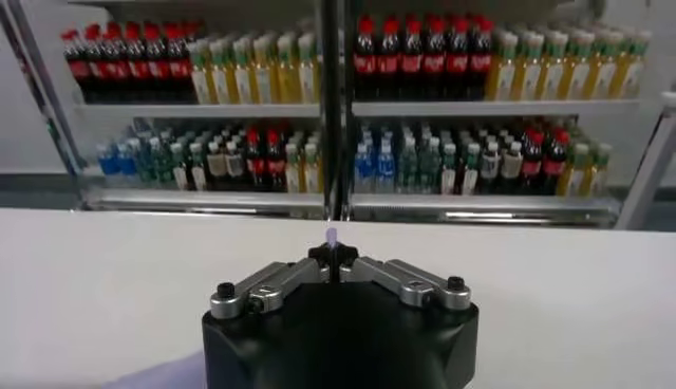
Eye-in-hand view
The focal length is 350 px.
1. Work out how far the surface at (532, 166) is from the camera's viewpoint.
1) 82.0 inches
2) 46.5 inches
2
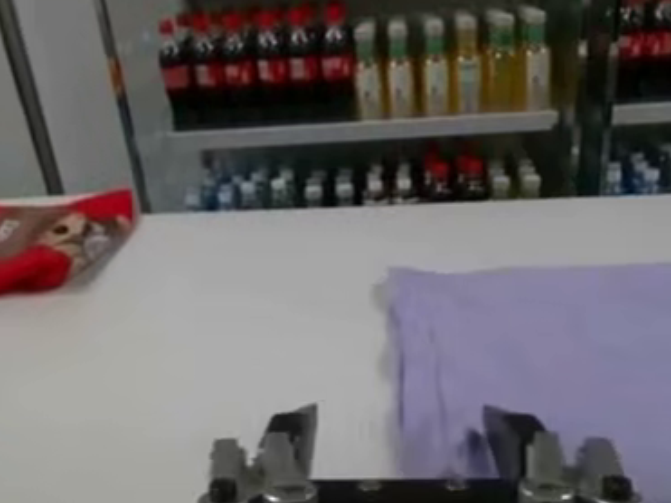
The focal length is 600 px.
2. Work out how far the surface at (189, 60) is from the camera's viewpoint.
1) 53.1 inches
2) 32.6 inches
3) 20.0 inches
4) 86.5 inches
1
